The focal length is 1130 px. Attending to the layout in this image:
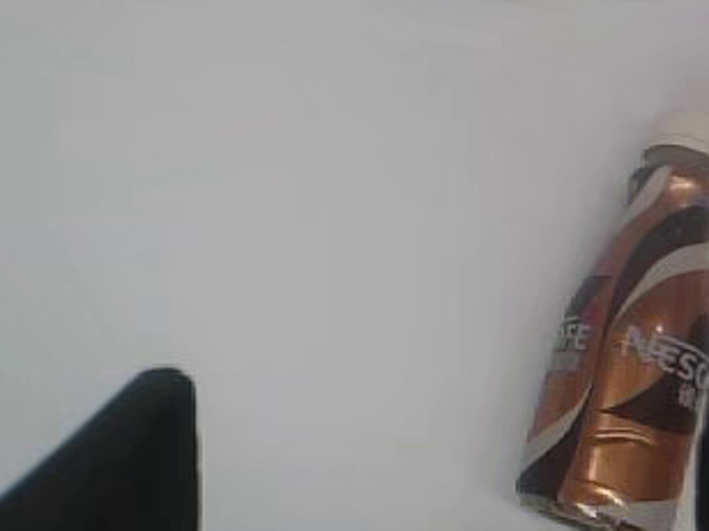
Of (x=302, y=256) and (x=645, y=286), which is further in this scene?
(x=302, y=256)

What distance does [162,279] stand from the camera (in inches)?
18.91

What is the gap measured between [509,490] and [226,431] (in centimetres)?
11.4

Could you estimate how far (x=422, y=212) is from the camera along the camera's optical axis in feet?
1.564

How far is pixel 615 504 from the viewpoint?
1.285ft

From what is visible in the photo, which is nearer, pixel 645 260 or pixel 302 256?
pixel 645 260

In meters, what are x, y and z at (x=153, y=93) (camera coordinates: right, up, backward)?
(-0.088, 0.076, -0.498)

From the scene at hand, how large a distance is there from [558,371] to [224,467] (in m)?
0.139

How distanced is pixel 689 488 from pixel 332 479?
0.139 m

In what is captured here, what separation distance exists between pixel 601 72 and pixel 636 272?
4.30 inches

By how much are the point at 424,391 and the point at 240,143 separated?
132 millimetres

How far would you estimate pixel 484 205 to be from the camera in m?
0.475

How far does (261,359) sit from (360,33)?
149mm

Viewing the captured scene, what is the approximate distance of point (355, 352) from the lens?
46.7 cm

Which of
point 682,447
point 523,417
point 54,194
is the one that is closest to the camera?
point 682,447

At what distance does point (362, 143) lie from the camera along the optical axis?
0.485 metres

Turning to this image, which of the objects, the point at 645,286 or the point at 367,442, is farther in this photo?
the point at 367,442

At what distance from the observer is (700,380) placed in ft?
1.347

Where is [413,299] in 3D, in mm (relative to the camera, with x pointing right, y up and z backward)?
(24, -14, -470)

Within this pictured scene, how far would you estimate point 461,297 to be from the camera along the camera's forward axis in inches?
18.42

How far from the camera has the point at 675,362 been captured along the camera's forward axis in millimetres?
405

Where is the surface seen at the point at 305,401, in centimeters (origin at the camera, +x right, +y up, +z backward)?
(-1.9, -5.4, -46.5)

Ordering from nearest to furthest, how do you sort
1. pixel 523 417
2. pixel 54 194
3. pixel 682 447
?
pixel 682 447 < pixel 523 417 < pixel 54 194
